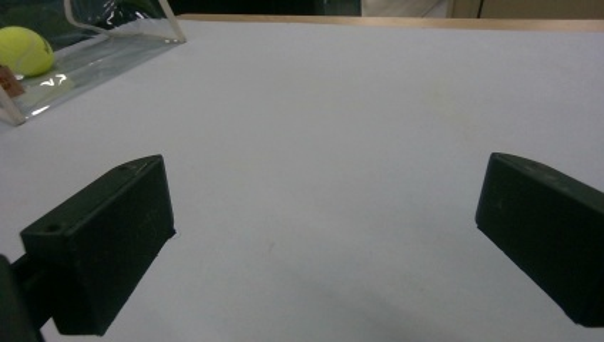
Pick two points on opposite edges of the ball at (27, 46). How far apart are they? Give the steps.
Actual size ≈ 6.9 cm
Opposite edges: (27, 29), (27, 74)
Size in the image = 74 - 29 = 45 px
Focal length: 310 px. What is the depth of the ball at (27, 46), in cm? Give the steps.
Depth = focal length × actual size / size in the image = 310 × 6.9 / 45 = 47.5 cm
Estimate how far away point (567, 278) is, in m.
0.067
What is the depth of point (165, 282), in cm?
16.4
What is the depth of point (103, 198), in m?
0.065
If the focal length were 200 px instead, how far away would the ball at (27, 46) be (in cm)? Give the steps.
Depth = focal length × actual size / size in the image = 200 × 6.9 / 45 = 30.7 cm
